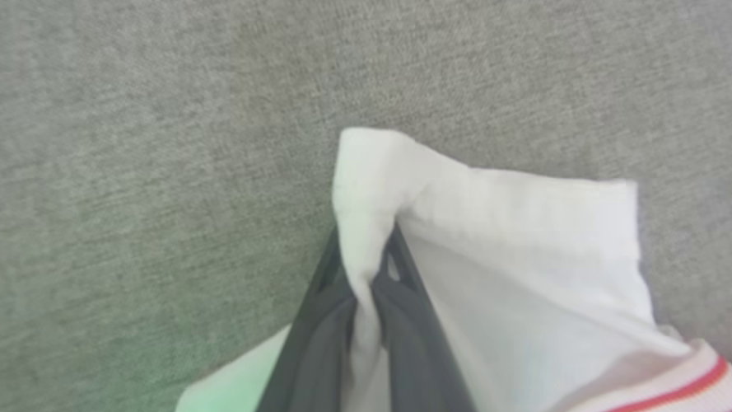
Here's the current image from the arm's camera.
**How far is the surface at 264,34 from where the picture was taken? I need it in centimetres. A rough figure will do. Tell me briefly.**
10 cm from the camera.

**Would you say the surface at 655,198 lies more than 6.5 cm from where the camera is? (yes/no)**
yes

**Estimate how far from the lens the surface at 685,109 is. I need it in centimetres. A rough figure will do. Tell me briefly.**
About 11 cm.

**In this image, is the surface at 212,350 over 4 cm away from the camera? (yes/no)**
yes

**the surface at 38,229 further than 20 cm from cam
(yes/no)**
no

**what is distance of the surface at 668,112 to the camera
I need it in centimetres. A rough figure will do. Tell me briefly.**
About 10 cm.

